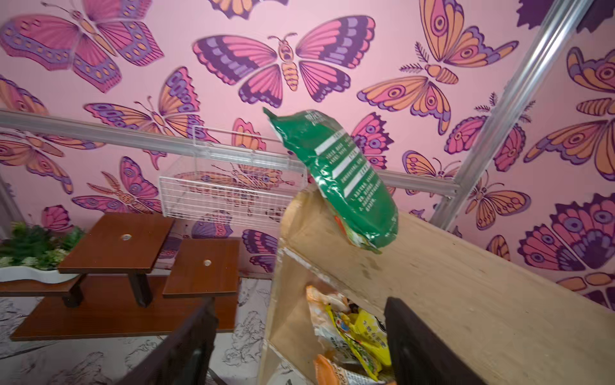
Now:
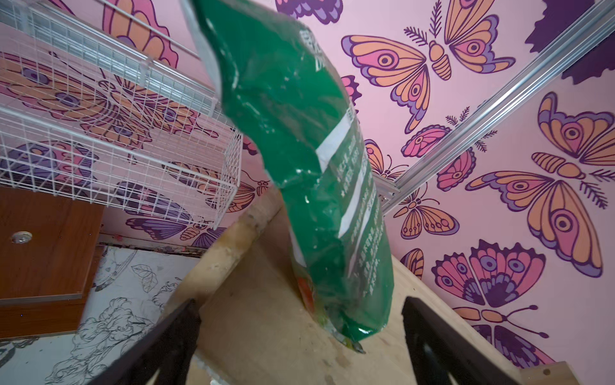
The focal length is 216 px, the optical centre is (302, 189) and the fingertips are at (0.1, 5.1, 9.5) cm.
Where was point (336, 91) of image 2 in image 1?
[322, 131]
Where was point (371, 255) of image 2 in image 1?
[365, 194]
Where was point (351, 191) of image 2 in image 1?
[338, 162]
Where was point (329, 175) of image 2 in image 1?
[322, 156]
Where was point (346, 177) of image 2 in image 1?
[333, 157]
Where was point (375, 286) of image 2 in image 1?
[372, 209]
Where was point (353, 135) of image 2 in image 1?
[340, 142]
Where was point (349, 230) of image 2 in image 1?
[339, 176]
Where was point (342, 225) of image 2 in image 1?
[333, 174]
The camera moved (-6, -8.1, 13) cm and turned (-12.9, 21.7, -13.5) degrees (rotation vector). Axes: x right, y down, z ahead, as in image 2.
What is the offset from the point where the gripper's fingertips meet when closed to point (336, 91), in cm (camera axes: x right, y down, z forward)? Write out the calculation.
Match in image 1: (322, 131)
Lens distortion: small
Corrected for the turn = (322, 131) rotated by (12.9, -21.7, 13.5) degrees = (258, 69)
Shift in x = 258 - 336 = -78 px
Pixels from centre = 258 - 302 = -44 px
Depth = (focal length · move right - pixels from centre · move ahead) / shift = (216 · (-6) - (-44) · 13) / (-78) = (-1296 - (-572)) / (-78) = -724 / (-78) = 9.3 cm
Right of the camera ≈ 1.5 cm
Down from the camera ≈ -3.9 cm
Offset = (right, down, depth) - fingertips = (1.5, -3.9, 9.3) - (0.1, 5.1, 9.5) = (1.4, -9.0, -0.2) cm
Between the fingers? no
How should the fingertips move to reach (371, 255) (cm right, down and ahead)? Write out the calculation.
Match in image 1: (365, 194)
Lens distortion: small
Corrected for the turn = (365, 194) rotated by (12.9, -21.7, 13.5) degrees = (285, 150)
Shift in y = 150 - 255 = -105 px
Pixels from centre = 150 - 189 = -39 px
Depth = (focal length · move down - pixels from centre · move ahead) / shift = (216 · (-8.1) - (-39) · 13) / (-105) = (-1749.6 - (-507)) / (-105) = -1242.6 / (-105) = 11.8 cm
Right of the camera ≈ 3.8 cm
Down from the camera ≈ 3.4 cm
Offset = (right, down, depth) - fingertips = (3.8, 3.4, 11.8) - (0.1, 5.1, 9.5) = (3.7, -1.7, 2.3) cm
Between the fingers? no
